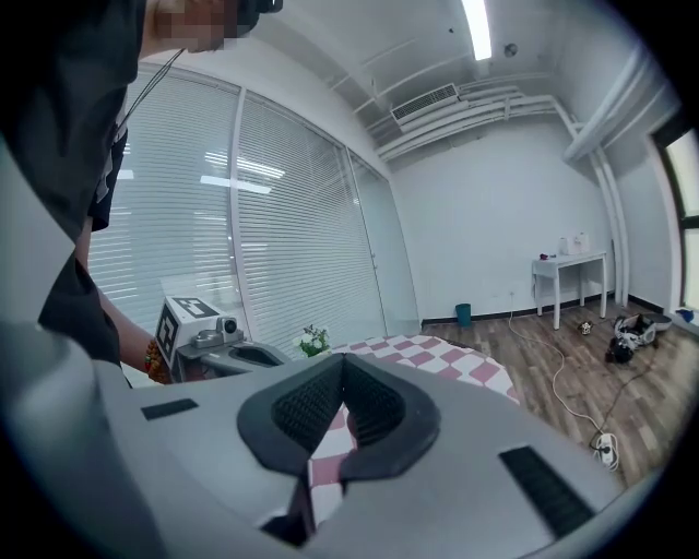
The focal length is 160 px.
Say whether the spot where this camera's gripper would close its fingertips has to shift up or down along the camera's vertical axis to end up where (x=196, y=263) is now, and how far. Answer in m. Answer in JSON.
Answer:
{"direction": "up", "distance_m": 0.096}

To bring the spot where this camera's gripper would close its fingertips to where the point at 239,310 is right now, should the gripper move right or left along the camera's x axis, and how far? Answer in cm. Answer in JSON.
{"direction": "left", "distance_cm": 41.7}

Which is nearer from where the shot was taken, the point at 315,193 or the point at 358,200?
the point at 315,193

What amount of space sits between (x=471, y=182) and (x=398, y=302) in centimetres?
204.5

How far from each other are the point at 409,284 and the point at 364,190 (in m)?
1.381

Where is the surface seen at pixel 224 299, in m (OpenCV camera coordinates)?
(-0.468, 0.094, 0.548)

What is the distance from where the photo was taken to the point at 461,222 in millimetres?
2029

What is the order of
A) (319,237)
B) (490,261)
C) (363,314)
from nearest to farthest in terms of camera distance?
(319,237)
(363,314)
(490,261)

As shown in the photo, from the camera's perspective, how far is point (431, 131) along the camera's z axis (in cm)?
171.3

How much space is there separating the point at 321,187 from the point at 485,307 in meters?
2.614

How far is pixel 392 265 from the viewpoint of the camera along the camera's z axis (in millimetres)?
1854

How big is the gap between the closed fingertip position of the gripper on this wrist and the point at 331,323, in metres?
0.889

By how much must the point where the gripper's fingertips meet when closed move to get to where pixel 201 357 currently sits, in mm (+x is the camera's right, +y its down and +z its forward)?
(-155, 39, 32)

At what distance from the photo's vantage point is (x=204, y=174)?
0.510 m

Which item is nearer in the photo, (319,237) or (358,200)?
(319,237)

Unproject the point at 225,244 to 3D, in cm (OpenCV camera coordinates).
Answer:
(-48.9, -12.8, 57.8)

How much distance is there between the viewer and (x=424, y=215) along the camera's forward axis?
7.640 ft

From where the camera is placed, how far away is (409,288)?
2205mm

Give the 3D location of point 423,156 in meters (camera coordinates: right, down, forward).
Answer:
(1.254, -1.931, 2.191)

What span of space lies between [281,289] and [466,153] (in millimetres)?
3022

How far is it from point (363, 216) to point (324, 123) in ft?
3.261

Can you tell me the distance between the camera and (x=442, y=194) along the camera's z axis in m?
2.123

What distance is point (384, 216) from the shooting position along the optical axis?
194.6 centimetres

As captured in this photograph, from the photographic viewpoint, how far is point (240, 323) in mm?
578

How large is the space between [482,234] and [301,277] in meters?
2.441

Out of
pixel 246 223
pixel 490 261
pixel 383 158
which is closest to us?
pixel 246 223

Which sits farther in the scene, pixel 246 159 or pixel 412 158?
pixel 412 158
